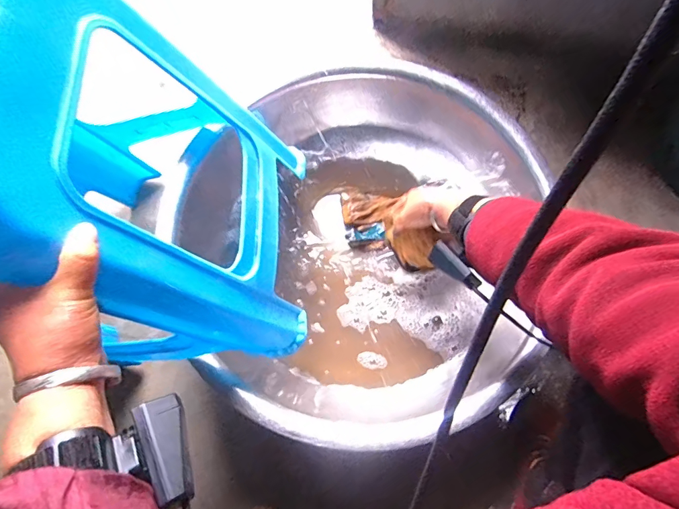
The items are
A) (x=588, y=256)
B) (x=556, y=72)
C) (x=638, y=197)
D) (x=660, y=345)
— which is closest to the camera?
(x=660, y=345)

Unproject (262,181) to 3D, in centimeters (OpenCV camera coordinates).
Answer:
(-10.2, -9.8, 53.6)

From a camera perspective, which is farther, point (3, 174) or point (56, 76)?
point (56, 76)

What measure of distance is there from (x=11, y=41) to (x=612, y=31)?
0.915 m

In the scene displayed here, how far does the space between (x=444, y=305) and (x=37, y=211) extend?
55.0cm

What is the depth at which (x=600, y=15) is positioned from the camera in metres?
0.723

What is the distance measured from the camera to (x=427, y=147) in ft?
2.446

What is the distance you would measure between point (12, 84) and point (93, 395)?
211mm

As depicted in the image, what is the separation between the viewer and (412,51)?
3.053 feet

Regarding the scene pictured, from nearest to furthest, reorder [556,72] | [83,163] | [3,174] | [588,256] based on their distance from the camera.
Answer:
1. [3,174]
2. [588,256]
3. [83,163]
4. [556,72]

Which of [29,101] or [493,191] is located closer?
[29,101]

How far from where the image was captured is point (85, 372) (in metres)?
0.276

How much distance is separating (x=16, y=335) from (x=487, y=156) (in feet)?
2.194

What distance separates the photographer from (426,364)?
0.641 metres

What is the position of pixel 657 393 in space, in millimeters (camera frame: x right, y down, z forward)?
(167, 73, 198)

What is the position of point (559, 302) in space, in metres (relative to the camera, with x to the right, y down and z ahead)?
(0.164, 0.036, 0.286)

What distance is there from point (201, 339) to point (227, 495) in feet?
0.977

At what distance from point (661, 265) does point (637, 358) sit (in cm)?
6.7

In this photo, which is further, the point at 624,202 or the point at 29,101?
the point at 624,202

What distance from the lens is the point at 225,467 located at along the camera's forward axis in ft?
2.073

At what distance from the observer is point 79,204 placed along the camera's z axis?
30.0cm

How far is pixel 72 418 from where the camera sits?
0.828 ft

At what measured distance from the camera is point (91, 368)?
280 millimetres
